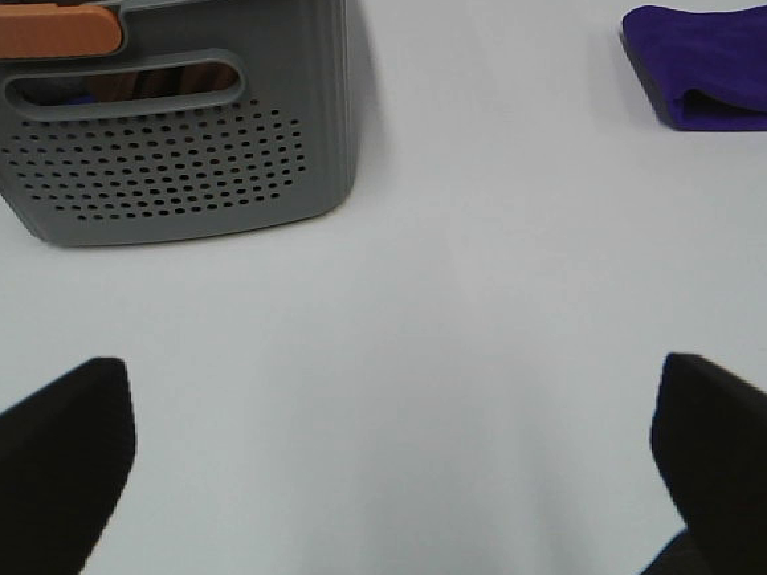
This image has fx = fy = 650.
the orange handle fingertip range - 27.7 cm
